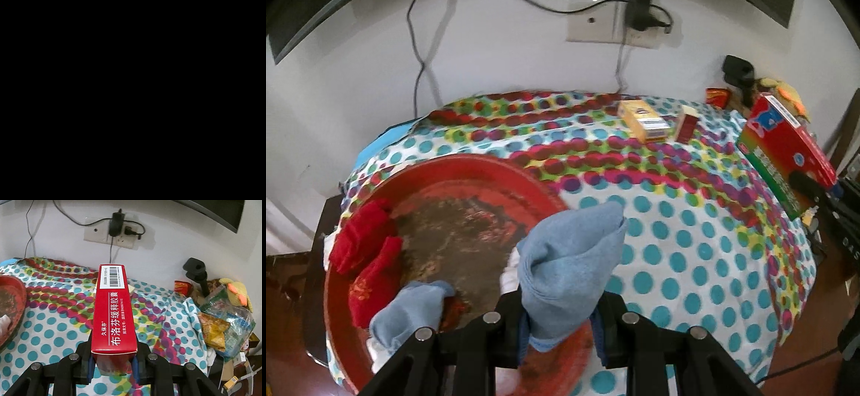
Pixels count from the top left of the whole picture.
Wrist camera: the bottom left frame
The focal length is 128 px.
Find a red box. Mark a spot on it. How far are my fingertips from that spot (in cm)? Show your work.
Where the fingertips would meet: pixel (113, 334), depth ≈ 12.9 cm
Red box: pixel (114, 312), depth ≈ 9.7 cm
Ahead = object depth - fingertip depth = 9.7 - 12.9 = -3.2 cm
Right of the fingertips ≈ 0.0 cm
Down from the fingertips ≈ -2.7 cm
Total distance = sqrt(ahead^2 + right^2 + down^2) = sqrt((-3.2)^2 + 0.0^2 + (-2.7)^2) = 4.2 cm
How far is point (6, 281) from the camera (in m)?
0.335
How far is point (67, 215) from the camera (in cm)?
34.9
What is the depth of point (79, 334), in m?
0.276
